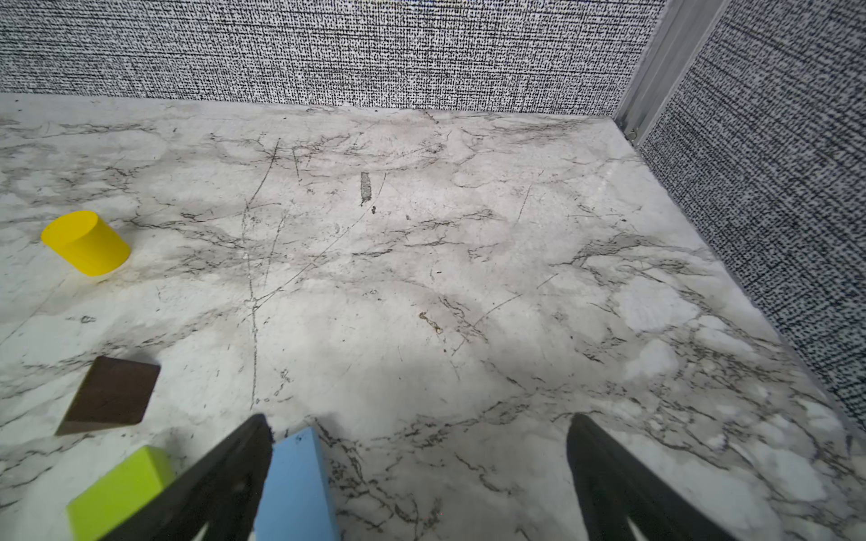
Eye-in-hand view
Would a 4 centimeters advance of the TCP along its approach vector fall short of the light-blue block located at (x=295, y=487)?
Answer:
no
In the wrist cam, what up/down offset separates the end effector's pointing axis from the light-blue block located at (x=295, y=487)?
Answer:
down by 5.3 centimeters
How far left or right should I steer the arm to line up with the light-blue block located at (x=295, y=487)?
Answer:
left by 5.3 centimeters
